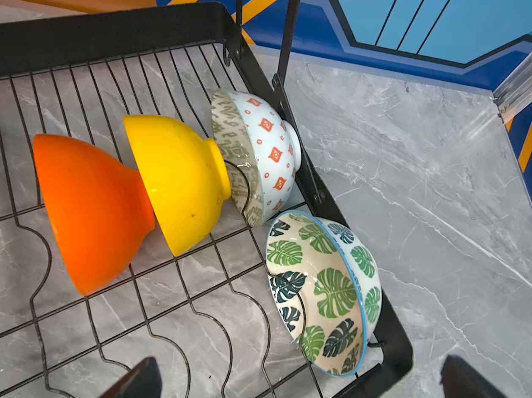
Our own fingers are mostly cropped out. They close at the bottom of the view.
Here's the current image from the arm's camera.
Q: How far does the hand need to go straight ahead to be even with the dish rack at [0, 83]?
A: 26.9cm
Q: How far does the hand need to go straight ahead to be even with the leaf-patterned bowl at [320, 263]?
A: 16.0cm
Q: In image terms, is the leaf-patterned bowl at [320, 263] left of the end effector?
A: No
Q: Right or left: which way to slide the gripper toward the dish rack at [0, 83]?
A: Left
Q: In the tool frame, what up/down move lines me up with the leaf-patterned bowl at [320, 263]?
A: 7.5cm down
